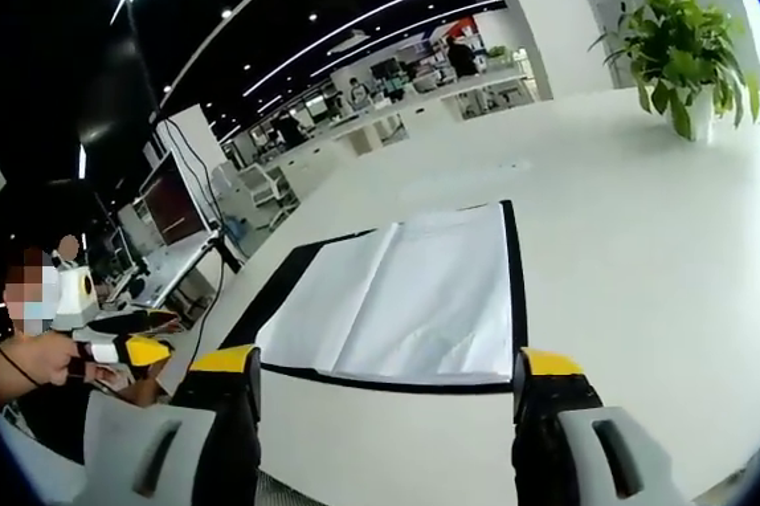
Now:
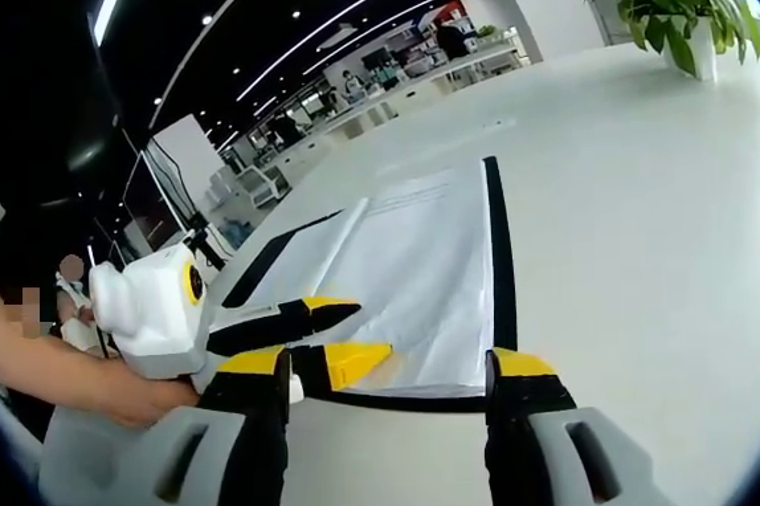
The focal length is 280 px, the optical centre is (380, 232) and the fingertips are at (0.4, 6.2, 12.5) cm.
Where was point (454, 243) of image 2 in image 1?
[480, 271]
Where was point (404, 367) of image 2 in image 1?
[448, 362]
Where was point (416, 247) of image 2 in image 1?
[448, 272]
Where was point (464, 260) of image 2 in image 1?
[488, 285]
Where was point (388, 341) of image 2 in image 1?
[432, 343]
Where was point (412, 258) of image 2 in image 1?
[445, 282]
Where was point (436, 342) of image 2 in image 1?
[473, 345]
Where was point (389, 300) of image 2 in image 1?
[430, 313]
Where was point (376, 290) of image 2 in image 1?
[417, 305]
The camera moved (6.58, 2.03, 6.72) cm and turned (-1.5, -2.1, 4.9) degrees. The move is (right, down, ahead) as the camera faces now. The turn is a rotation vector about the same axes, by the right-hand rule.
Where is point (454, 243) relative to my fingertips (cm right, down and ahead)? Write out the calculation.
Match in image 1: (480, 271)
Lens distortion: too large to triangulate
Depth by eye ≈ 24.0 cm
Right of the camera ≈ 6.5 cm
Down from the camera ≈ 0.9 cm
Offset = (right, down, depth) - fingertips = (6.5, 0.9, 24.0) - (0.4, 6.2, 12.5) = (6.1, -5.3, 11.5) cm
Between the fingers? no
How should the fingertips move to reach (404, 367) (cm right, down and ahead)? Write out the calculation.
Match in image 1: (448, 362)
Lens distortion: too large to triangulate
Depth by eye ≈ 15.9 cm
Right of the camera ≈ 1.5 cm
Down from the camera ≈ 8.4 cm
Offset = (right, down, depth) - fingertips = (1.5, 8.4, 15.9) - (0.4, 6.2, 12.5) = (1.1, 2.2, 3.4) cm
Between the fingers? no
